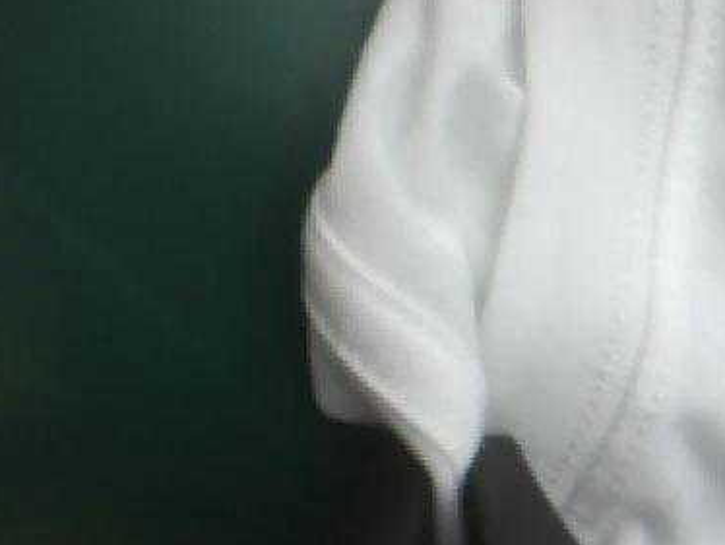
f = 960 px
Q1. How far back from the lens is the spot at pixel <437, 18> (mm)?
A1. 113 millimetres.

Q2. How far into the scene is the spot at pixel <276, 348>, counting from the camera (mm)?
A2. 124 millimetres.

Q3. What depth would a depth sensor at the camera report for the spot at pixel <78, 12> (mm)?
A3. 117 millimetres.

